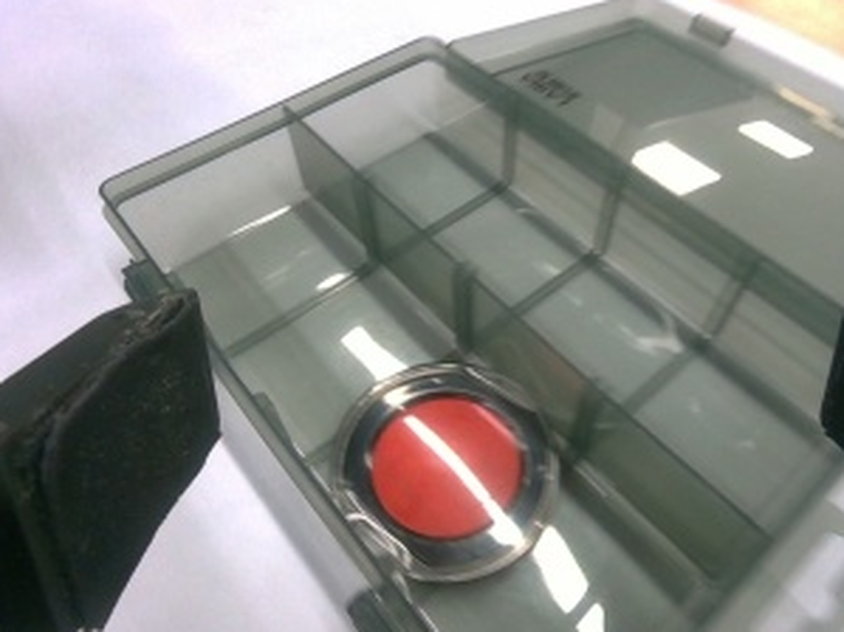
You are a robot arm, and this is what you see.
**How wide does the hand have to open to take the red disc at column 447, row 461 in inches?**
About 1.6 inches across.

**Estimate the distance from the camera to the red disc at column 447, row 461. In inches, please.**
It's about 6.8 inches away.

